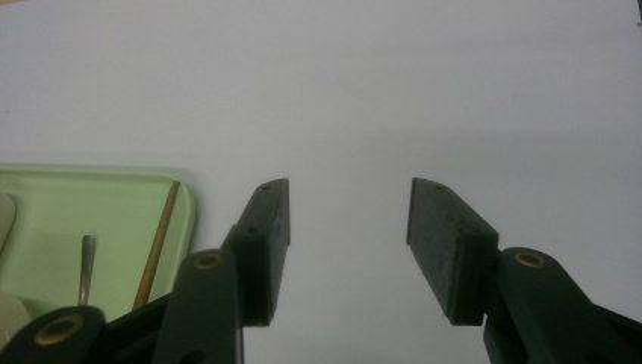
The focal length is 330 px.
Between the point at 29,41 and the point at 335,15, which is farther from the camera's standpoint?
the point at 29,41

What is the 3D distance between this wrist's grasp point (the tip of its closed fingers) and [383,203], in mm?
89

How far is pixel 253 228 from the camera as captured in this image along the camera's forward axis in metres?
0.077

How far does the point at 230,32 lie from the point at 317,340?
0.794ft

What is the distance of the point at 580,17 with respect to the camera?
0.627 feet

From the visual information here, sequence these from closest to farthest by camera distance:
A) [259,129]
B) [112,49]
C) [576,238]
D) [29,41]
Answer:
1. [576,238]
2. [259,129]
3. [112,49]
4. [29,41]

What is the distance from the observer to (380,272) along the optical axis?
189 mm

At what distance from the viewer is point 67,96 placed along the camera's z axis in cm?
31.5

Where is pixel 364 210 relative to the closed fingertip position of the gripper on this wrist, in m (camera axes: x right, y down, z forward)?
(0.018, 0.010, 0.087)

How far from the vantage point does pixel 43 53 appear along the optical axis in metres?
0.347

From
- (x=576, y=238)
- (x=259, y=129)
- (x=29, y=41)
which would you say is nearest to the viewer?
(x=576, y=238)

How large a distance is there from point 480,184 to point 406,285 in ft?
0.234

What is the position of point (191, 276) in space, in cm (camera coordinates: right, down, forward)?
(-2.5, 1.9, 6.5)

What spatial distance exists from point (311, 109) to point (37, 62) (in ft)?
1.062

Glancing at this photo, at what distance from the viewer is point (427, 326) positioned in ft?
0.577

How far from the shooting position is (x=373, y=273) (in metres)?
0.190

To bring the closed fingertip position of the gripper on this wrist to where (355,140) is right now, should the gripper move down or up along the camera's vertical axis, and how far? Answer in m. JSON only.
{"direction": "up", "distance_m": 0.033}

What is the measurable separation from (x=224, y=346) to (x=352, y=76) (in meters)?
0.206

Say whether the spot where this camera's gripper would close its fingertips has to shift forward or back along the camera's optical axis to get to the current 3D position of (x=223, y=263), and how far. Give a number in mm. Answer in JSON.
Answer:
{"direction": "back", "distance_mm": 44}

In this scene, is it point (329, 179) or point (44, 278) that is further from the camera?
point (44, 278)

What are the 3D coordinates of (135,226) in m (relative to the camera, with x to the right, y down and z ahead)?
(-0.140, 0.034, 0.248)

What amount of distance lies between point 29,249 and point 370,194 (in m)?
0.290

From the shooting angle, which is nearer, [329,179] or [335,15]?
[329,179]

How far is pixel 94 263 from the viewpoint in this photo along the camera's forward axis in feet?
0.825

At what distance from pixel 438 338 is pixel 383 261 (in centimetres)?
4.8

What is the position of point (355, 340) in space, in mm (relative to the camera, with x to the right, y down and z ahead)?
(20, 89, 184)

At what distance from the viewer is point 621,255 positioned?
0.528ft
